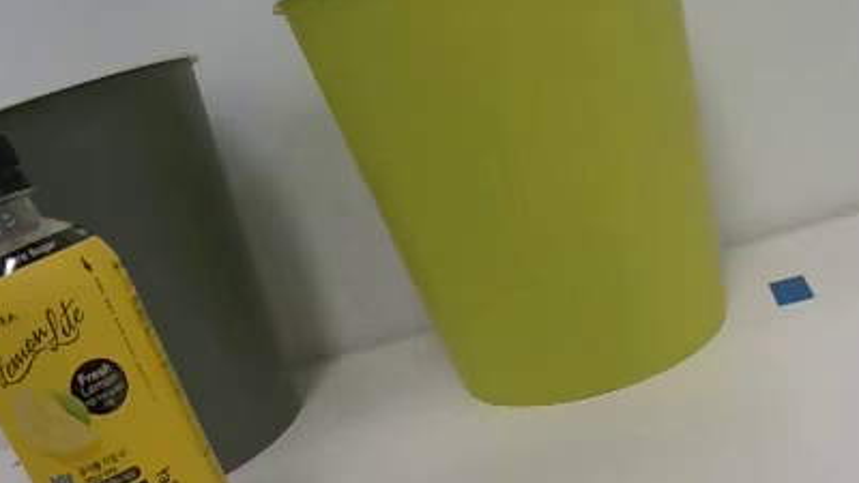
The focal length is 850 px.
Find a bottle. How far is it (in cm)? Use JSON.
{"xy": [56, 338], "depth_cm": 28.0}
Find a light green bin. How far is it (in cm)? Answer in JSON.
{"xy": [529, 112], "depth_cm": 37.8}
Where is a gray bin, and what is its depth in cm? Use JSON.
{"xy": [144, 166], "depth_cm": 44.8}
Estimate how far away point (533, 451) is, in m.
0.402
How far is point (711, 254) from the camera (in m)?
0.451
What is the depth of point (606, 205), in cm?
39.9
